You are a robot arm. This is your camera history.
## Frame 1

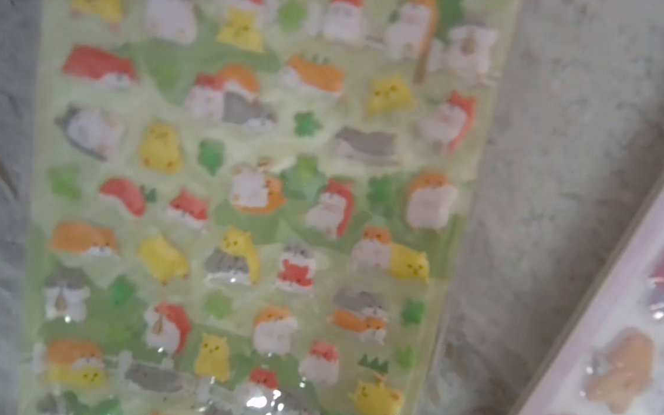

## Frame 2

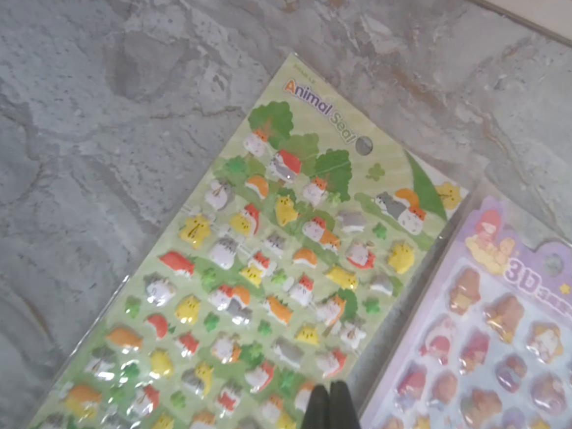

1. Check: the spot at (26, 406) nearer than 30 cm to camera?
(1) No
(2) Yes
2
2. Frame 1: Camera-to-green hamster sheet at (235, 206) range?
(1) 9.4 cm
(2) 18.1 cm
1
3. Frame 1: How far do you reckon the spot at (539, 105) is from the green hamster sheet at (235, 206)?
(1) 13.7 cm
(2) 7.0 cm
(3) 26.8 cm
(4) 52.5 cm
2
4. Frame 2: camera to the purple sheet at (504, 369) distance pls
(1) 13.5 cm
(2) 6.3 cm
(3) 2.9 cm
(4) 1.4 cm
1
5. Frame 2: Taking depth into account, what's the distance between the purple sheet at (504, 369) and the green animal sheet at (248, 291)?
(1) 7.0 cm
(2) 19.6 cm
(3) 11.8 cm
3
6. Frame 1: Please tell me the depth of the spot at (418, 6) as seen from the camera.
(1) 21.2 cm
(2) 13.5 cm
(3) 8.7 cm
3
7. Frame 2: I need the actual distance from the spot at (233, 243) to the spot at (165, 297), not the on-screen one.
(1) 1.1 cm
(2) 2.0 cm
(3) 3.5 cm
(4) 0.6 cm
3
